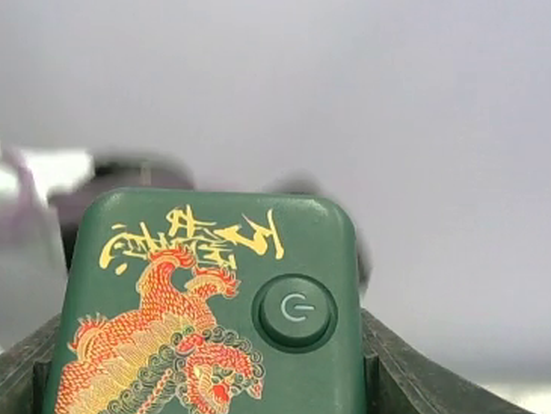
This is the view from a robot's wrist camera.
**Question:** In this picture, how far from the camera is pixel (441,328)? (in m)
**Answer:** Around 0.842 m.

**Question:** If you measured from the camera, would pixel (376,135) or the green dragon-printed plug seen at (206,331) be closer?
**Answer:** The green dragon-printed plug seen at (206,331).

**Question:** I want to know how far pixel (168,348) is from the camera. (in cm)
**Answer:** Around 10.2 cm.

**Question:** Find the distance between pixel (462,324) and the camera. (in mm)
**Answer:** Around 842 mm.

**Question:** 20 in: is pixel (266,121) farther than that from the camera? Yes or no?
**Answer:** Yes.

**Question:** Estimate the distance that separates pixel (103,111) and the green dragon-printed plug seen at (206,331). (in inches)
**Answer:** Around 22.9 in.

